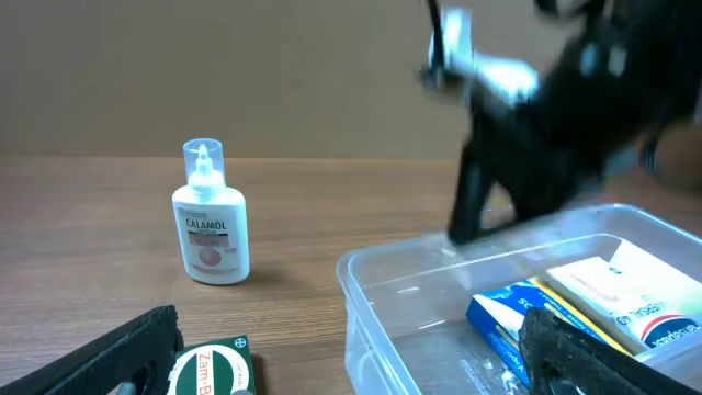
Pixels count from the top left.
If the end effector travels 120 mm straight along where it's pointed, does it stop short of the white box located at (598, 288)? Yes.
left/right distance from the fingertips to the white box located at (598, 288)
Report lengths in mm. 227 mm to the right.
